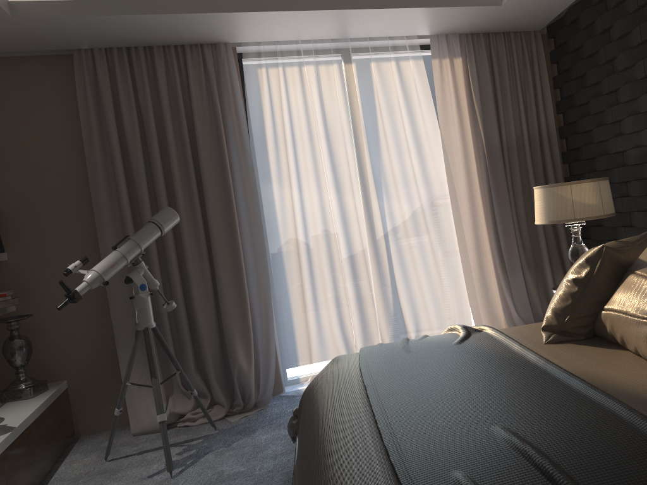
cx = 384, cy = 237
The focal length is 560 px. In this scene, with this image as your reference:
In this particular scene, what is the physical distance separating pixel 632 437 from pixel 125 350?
3268mm

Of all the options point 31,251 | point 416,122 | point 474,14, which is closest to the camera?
point 31,251

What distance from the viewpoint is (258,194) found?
3.92 m

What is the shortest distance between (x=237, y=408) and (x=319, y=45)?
8.55ft

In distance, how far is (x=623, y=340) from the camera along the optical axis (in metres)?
1.89

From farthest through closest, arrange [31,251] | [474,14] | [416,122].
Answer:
[416,122] > [474,14] > [31,251]

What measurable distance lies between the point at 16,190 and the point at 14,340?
3.15 feet

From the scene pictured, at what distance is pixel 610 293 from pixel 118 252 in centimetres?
245

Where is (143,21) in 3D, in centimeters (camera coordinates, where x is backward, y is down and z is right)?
(-326, -127, -142)

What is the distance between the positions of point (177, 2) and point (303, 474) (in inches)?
110

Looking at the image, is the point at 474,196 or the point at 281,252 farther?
the point at 474,196

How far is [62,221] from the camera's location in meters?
3.63

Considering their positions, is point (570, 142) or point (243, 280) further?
point (570, 142)

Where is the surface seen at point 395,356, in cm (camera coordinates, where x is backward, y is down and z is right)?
(-224, 48, 4)

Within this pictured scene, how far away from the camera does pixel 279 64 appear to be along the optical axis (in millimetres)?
4001

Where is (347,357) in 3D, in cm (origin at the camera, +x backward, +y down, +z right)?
(-256, 55, -17)

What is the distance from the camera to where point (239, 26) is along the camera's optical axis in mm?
3542

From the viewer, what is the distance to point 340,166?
13.3 ft

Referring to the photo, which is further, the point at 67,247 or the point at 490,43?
the point at 490,43

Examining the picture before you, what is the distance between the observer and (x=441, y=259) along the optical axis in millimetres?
4356

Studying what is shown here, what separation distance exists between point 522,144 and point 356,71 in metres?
1.46

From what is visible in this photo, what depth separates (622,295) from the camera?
6.20ft

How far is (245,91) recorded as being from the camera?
3.89m
